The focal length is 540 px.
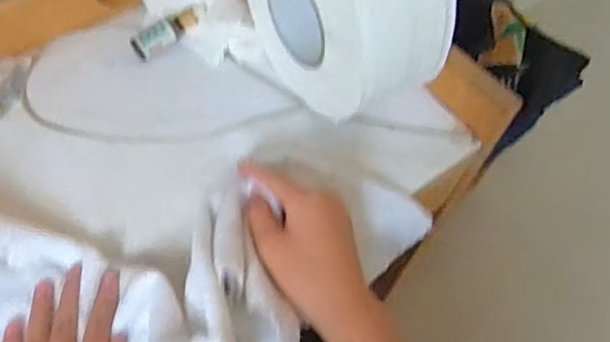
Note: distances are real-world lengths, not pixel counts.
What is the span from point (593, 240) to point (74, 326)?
135.4cm

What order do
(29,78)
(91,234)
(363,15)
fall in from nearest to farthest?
(363,15) → (91,234) → (29,78)

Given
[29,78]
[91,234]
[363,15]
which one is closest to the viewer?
[363,15]

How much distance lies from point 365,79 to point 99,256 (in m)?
0.27

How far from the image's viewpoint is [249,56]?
0.58 m

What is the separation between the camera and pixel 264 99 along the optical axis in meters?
0.58

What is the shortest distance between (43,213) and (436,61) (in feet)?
1.25

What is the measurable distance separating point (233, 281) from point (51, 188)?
0.21m

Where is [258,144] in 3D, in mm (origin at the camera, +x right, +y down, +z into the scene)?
(-48, -27, 537)

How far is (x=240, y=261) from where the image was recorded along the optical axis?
0.41 metres

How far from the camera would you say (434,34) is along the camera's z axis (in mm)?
459

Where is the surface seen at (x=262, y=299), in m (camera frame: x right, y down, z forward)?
(-0.033, 0.096, 0.410)

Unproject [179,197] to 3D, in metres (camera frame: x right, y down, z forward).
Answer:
(-0.114, 0.024, 0.477)

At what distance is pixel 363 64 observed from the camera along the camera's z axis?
43.7 cm

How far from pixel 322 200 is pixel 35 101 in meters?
0.34

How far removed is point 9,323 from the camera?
41.4 centimetres

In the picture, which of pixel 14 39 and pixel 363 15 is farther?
pixel 14 39

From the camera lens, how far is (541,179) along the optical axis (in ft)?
4.86

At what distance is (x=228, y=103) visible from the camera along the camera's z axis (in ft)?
1.92

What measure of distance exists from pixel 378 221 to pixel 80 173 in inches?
11.20

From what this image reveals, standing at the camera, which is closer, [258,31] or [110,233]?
[110,233]

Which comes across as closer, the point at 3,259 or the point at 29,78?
the point at 3,259

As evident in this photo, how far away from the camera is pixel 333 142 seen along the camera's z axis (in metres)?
0.54
